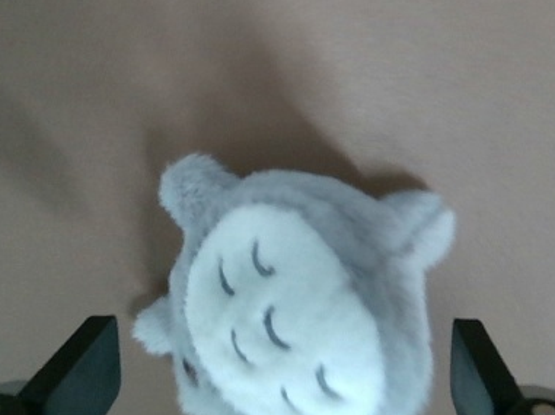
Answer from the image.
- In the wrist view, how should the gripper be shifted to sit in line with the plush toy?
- Aligning the claw with the plush toy in the tool frame takes 0.002 meters to the right and 0.011 meters up.
